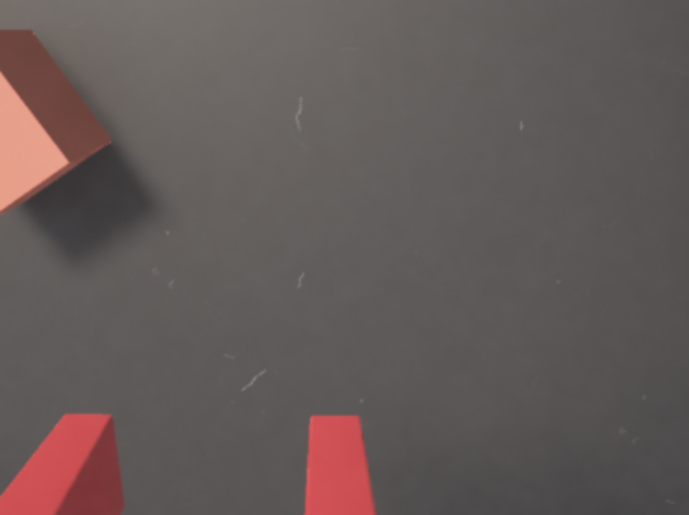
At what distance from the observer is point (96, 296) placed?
10.42 inches

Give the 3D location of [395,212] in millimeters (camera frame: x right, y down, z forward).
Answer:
(19, -17, 256)

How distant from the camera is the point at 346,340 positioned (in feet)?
0.893

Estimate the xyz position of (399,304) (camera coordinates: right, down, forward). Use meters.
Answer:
(0.021, 0.019, 0.268)

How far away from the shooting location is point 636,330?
0.273 m

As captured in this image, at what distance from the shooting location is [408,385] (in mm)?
279

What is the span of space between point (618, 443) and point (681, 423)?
0.086 ft

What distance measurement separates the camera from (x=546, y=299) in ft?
0.880

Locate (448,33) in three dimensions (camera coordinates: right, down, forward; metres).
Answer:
(0.035, -0.075, 0.238)

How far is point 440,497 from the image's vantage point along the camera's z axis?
0.296 meters

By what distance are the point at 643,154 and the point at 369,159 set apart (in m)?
0.097

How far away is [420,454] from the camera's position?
0.289 m

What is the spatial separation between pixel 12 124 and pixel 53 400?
0.418 ft

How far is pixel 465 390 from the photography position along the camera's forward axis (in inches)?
11.02

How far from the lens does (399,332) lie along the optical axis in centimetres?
27.2
